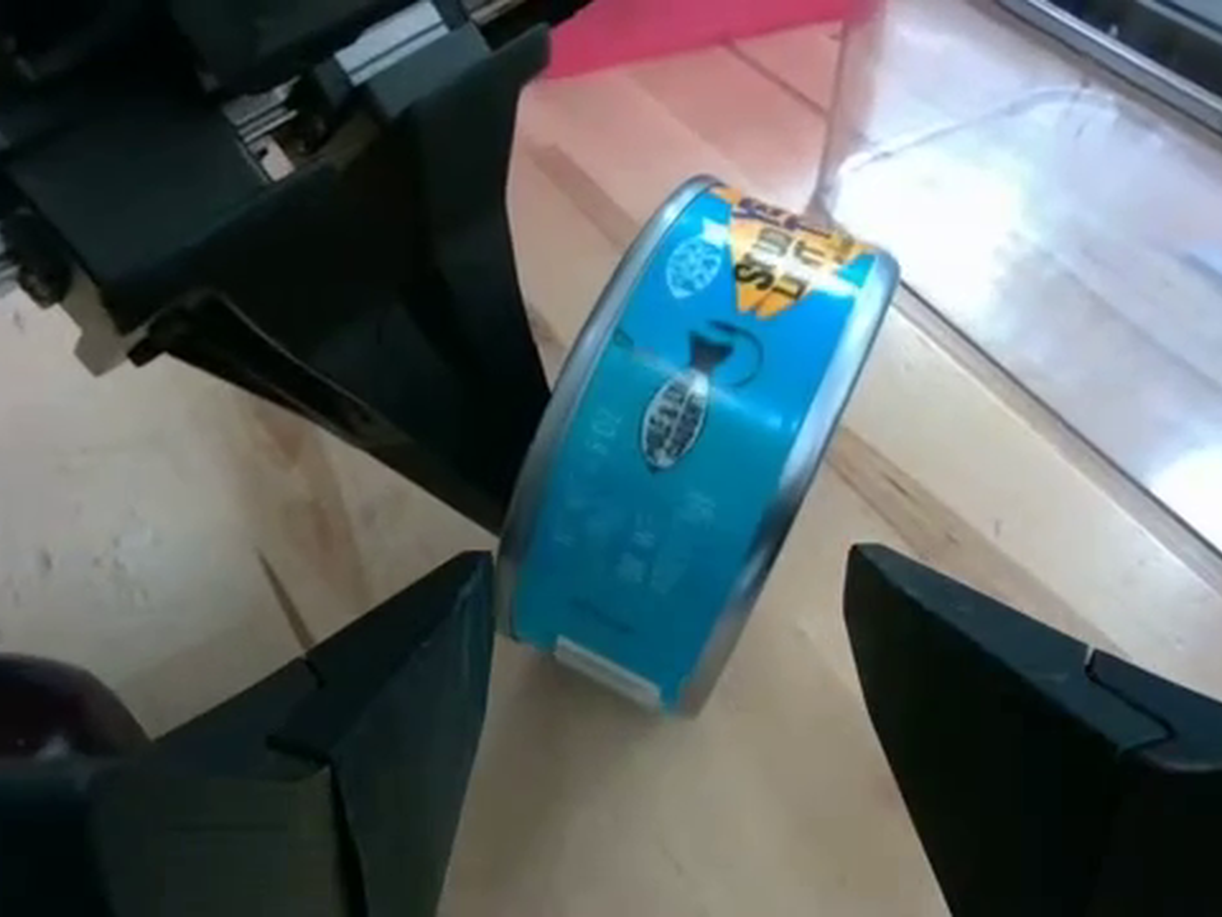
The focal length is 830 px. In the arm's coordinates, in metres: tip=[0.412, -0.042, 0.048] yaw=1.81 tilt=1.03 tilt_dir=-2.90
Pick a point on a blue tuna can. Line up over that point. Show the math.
Blue tuna can: at (691, 500)
Where the gripper would land: (689, 591)
Gap right in the image ~ -0.001 m
Gap up in the image ~ 0.005 m
Image right, in the arm's axes = (cos(yaw), sin(yaw)) = (cos(1.81), sin(1.81)) = (-0.237, 0.972)
Image up, in the arm's axes = (-sin(yaw), cos(yaw)) = (-0.972, -0.237)
Move = gap right * image right + gap up * image up = -0.001 * (-0.237, 0.972) + 0.005 * (-0.972, -0.237) = (-0.005, -0.002) m
Target = tip + move = (0.412, -0.042) + (-0.005, -0.002) = (0.407, -0.044) m
Distance to move = sqrt((-0.005)**2 + (-0.002)**2) = 0.005 m
Lined up already (within 0.02 m)? 0.005 < 0.02, so yes
